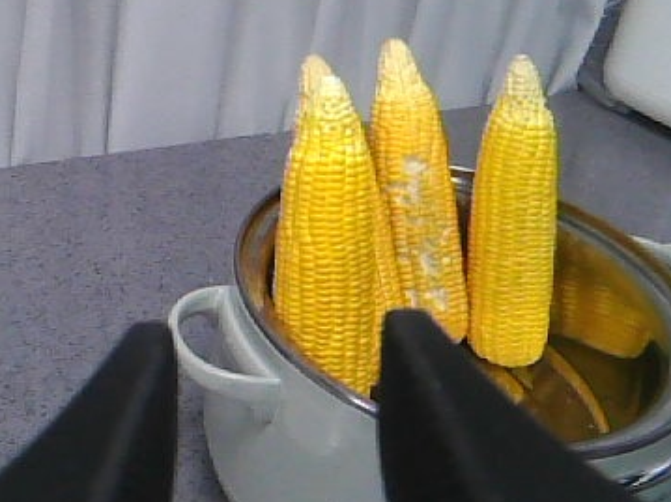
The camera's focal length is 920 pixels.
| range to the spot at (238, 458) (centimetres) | 45.8 |
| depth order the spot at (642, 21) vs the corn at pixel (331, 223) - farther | spot at (642, 21) |
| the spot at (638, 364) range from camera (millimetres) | 509 |
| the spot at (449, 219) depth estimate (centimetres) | 53.8 |
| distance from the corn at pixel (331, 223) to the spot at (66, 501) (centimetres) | 34.4 |
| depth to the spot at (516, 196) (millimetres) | 517 |
